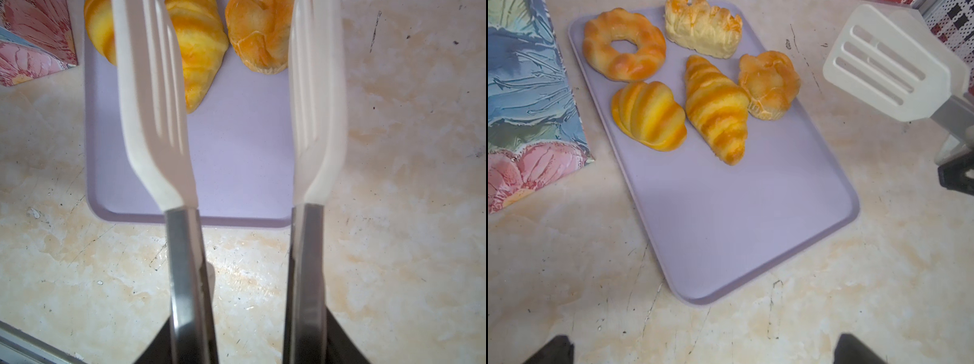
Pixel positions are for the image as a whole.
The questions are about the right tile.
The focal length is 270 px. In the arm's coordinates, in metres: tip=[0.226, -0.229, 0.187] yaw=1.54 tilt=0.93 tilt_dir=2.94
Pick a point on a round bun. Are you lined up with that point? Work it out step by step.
Round bun: at (770, 83)
Spot straight below the gripper: (658, 342)
Error right in the picture ≈ 0.118 m
Error up in the picture ≈ 0.273 m
Picture right, in the arm's axes = (cos(yaw), sin(yaw)) = (cos(1.54), sin(1.54)) = (0.031, 1.000)
Picture up, in the arm's axes = (-sin(yaw), cos(yaw)) = (-1.000, 0.031)
Move = error right × picture right + error up × picture up = 0.118 × (0.031, 1.000) + 0.273 × (-1.000, 0.031) = (-0.269, 0.126) m
Goal = tip + move = (0.226, -0.229) + (-0.269, 0.126) = (-0.043, -0.103) m
Length of the move = √((-0.269)² + 0.126²) = 0.297 m
Lined up (within 0.02 m)? 0.297 ≥ 0.02, so no
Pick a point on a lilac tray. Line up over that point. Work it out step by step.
Lilac tray: at (728, 227)
Spot straight below the gripper: (658, 342)
Error right in the picture ≈ 0.071 m
Error up in the picture ≈ 0.108 m
Picture right, in the arm's axes = (cos(yaw), sin(yaw)) = (cos(1.54), sin(1.54)) = (0.031, 1.000)
Picture up, in the arm's axes = (-sin(yaw), cos(yaw)) = (-1.000, 0.031)
Move = error right × picture right + error up × picture up = 0.071 × (0.031, 1.000) + 0.108 × (-1.000, 0.031) = (-0.106, 0.074) m
Goal = tip + move = (0.226, -0.229) + (-0.106, 0.074) = (0.120, -0.155) m
Length of the move = √((-0.106)² + 0.074²) = 0.129 m
Lined up before moving (within 0.02 m)? 0.129 ≥ 0.02, so no
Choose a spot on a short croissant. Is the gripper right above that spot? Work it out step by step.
Short croissant: at (648, 116)
Spot straight below the gripper: (658, 342)
Error right in the picture ≈ -0.028 m
Error up in the picture ≈ 0.204 m
Picture right, in the arm's axes = (cos(yaw), sin(yaw)) = (cos(1.54), sin(1.54)) = (0.031, 1.000)
Picture up, in the arm's axes = (-sin(yaw), cos(yaw)) = (-1.000, 0.031)
Move = error right × picture right + error up × picture up = -0.028 × (0.031, 1.000) + 0.204 × (-1.000, 0.031) = (-0.205, -0.022) m
Goal = tip + move = (0.226, -0.229) + (-0.205, -0.022) = (0.021, -0.251) m
Length of the move = √((-0.205)² + (-0.022)²) = 0.206 m
Lined up (within 0.02 m)? 0.206 ≥ 0.02, so no
